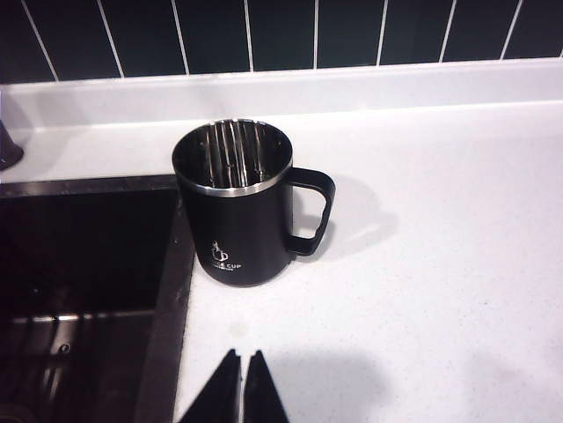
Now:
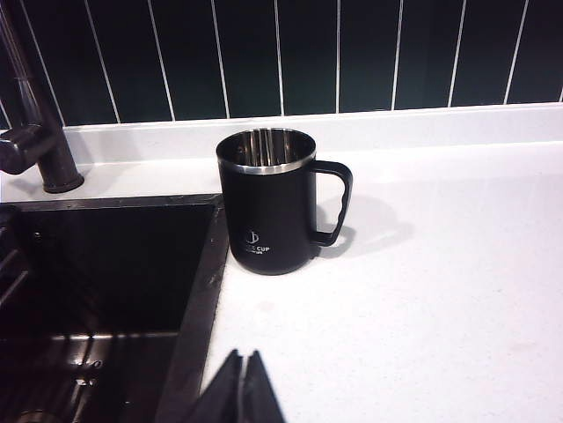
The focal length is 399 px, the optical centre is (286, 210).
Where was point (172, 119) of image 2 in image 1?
[121, 76]
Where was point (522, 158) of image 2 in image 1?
[514, 123]
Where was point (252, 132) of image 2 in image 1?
[213, 126]
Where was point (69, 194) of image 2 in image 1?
[8, 173]
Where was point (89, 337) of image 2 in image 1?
[53, 318]
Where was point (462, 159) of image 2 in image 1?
[450, 124]
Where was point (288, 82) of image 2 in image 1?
[257, 32]
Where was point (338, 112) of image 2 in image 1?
[316, 67]
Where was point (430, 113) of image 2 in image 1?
[419, 70]
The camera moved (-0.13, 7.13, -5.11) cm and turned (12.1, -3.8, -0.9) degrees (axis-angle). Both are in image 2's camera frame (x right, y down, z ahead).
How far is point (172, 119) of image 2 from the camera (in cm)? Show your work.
Match in image 1: (121, 76)
Lens distortion: small
Corrected for the turn = (121, 76) rotated by (-12.1, 3.8, 0.9) degrees = (159, 165)
Disparity in y = 165 - 119 = 46 px
Pixels from centre = 165 - 210 = -45 px
Depth = (focal length · move down - pixels from centre · move ahead) / disparity = (399 · 7.13 - (-45) · (-5.11)) / 46 = (2844.87 - 229.95) / 46 = 2614.92 / 46 = 56.8 cm
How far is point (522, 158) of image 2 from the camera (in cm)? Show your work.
Match in image 1: (514, 123)
Lens distortion: small
Corrected for the turn = (514, 123) rotated by (-12.1, 3.8, 0.9) degrees = (546, 211)
Disparity in y = 211 - 158 = 53 px
Pixels from centre = 211 - 210 = 1 px
Depth = (focal length · move down - pixels from centre · move ahead) / disparity = (399 · 7.13 - 1 · (-5.11)) / 53 = (2844.87 - (-5.11)) / 53 = 2849.98 / 53 = 53.8 cm
